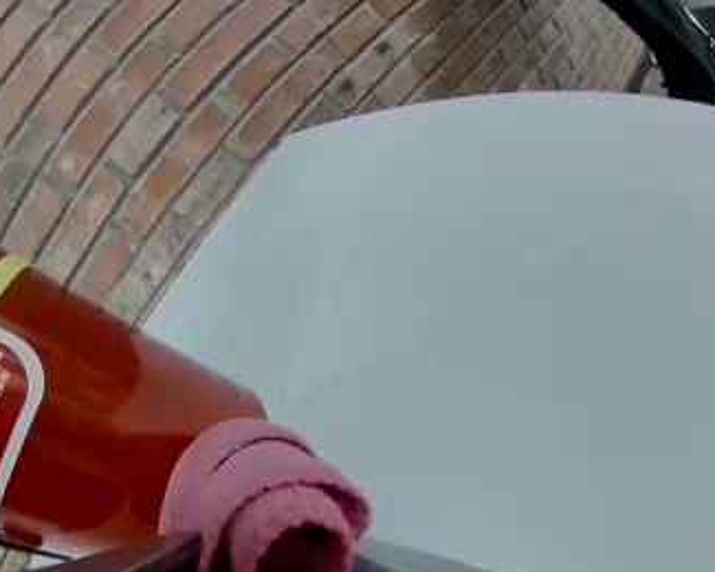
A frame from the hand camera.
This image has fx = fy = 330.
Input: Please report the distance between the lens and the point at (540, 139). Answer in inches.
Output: Roughly 7.1 inches.
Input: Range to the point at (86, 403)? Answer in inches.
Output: Roughly 3.7 inches.
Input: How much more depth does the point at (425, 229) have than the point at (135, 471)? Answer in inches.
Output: Roughly 3.9 inches.
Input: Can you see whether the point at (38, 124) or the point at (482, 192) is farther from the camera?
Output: The point at (38, 124).
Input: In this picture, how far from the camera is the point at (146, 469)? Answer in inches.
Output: Roughly 3.7 inches.
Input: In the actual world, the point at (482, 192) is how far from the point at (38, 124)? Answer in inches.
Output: Roughly 19.8 inches.
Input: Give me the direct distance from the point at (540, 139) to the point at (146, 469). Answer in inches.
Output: Roughly 9.8 inches.
